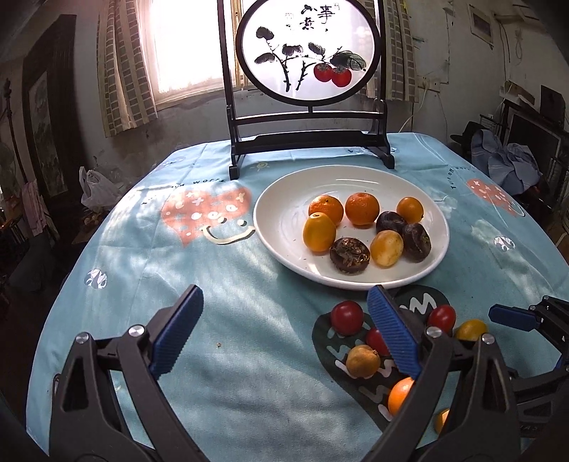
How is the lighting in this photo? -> Bright daylight comes through the window at the back, while the sides of the room are darker.
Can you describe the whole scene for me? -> A table covered with a blue patterned cloth stands in a room with a curtained window. On it are a white bowl of orange, yellow and dark round items, more round items on a dark patterned patch, and a round painted panel in a dark stand. Black gripper arms with blue pads reach in from the bottom of the view.
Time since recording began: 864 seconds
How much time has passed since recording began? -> 864 seconds
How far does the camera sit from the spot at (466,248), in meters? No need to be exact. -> 0.23 meters
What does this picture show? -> It shows robot grippers in front of a blue-covered table with a white bowl of fruit-like items and a round decorative panel on a stand.
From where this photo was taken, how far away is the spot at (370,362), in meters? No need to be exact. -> 0.13 meters
